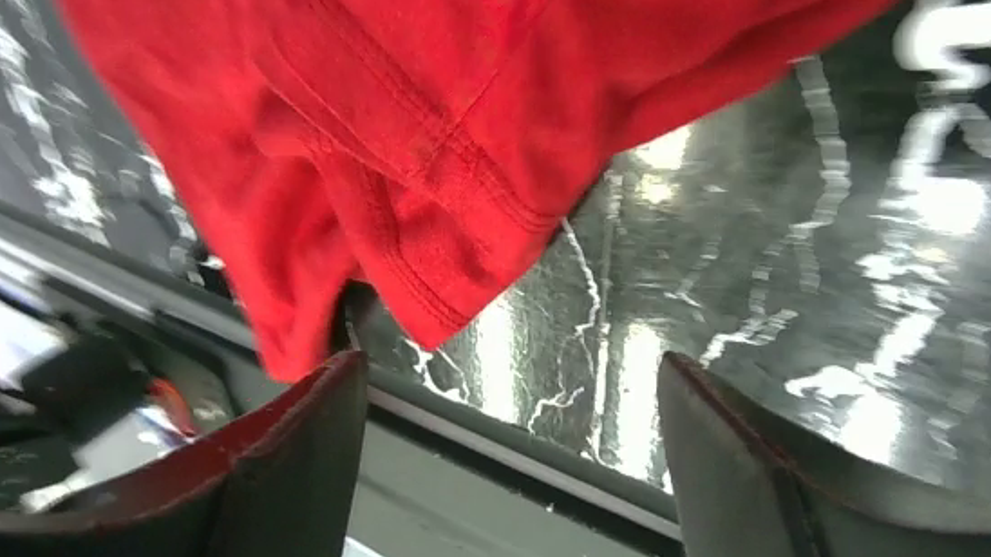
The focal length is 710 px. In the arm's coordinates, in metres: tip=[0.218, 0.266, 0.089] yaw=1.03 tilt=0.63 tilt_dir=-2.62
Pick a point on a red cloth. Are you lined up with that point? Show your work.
Red cloth: at (380, 49)
Where the gripper would land, going straight down: (664, 212)
Offset right in the picture ~ -0.071 m
Offset up in the picture ~ 0.046 m
Picture right, in the arm's axes = (cos(yaw), sin(yaw)) = (cos(1.03), sin(1.03)) = (0.515, 0.857)
Picture up, in the arm's axes = (-sin(yaw), cos(yaw)) = (-0.857, 0.515)
Move = offset right * picture right + offset up * picture up = -0.071 * (0.515, 0.857) + 0.046 * (-0.857, 0.515) = (-0.076, -0.037) m
Goal = tip + move = (0.218, 0.266) + (-0.076, -0.037) = (0.142, 0.229) m
Length of the move = sqrt((-0.076)**2 + (-0.037)**2) = 0.085 m
Lined up (within 0.02 m)? 0.085 >= 0.02, so no
